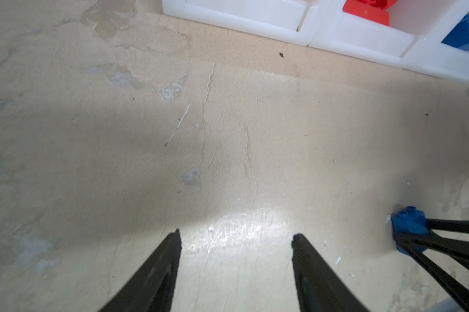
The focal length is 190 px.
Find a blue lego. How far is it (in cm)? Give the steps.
Location: (409, 219)
Endpoints: (392, 223), (425, 219)
Span in pixels = √((425 − 392)² + (223 − 219)²) = 33 px
Actual span ≈ 3.6 cm
Depth = focal length × actual span / span in pixels = 190 × 3.6 / 33 = 20.7 cm
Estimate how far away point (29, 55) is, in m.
0.129
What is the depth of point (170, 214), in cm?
14.8
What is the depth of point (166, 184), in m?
0.148
